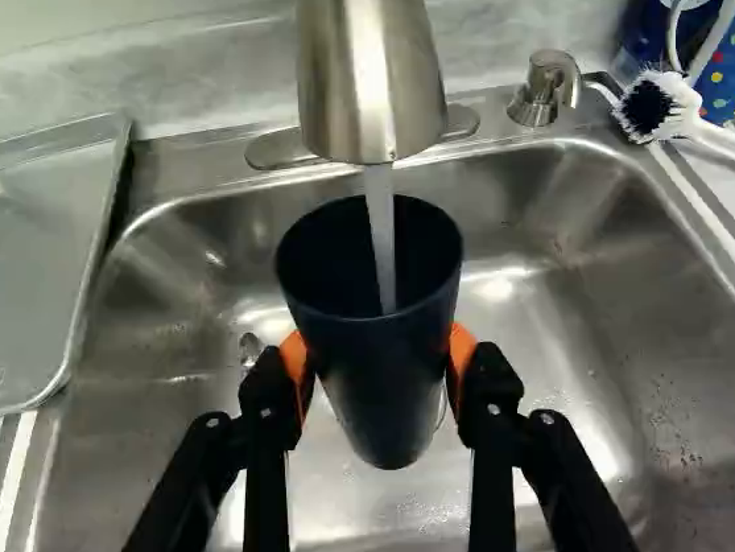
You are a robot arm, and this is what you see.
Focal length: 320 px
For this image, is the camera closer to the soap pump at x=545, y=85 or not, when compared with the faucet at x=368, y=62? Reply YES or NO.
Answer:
NO
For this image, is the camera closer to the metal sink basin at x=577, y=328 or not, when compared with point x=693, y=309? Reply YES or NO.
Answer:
NO
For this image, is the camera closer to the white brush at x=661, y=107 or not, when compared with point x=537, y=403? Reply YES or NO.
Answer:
YES
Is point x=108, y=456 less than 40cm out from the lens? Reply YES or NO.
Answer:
YES
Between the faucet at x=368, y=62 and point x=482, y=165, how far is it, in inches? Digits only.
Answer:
11.3
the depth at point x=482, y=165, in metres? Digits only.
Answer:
0.345
